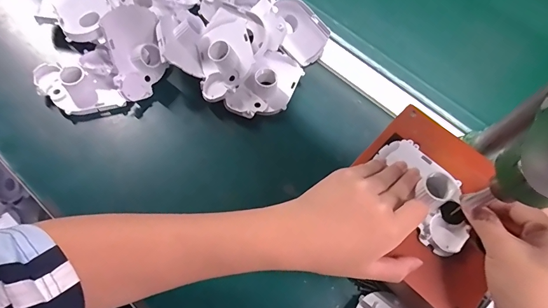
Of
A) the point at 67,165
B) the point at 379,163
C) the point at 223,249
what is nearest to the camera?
the point at 223,249

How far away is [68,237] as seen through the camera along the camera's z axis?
0.902 ft

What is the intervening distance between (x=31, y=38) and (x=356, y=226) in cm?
45.0

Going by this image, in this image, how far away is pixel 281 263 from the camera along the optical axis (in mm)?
270

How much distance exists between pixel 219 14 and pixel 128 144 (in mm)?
194

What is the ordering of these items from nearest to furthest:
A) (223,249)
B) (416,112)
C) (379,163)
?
(223,249) → (379,163) → (416,112)

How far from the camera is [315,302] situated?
347 millimetres

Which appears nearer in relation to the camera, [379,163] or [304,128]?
[379,163]

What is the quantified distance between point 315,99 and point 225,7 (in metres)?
0.164

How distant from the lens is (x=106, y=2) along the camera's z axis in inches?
16.39

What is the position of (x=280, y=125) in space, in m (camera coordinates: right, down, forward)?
(0.008, -0.034, 0.423)

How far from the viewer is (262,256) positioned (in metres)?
0.273

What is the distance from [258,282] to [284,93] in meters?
0.216

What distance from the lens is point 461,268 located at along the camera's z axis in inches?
11.66

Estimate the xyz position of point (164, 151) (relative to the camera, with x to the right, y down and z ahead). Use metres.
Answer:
(-0.128, -0.003, 0.417)

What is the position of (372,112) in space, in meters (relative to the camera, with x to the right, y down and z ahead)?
(0.120, -0.050, 0.432)

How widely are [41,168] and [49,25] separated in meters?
0.182

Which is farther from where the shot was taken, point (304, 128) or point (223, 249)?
point (304, 128)

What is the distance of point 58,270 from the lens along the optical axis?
25.0 centimetres

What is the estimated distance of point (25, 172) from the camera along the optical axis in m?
0.384

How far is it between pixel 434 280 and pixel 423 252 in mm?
23

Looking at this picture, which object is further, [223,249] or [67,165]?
[67,165]

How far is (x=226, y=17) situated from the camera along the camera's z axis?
17.31 inches
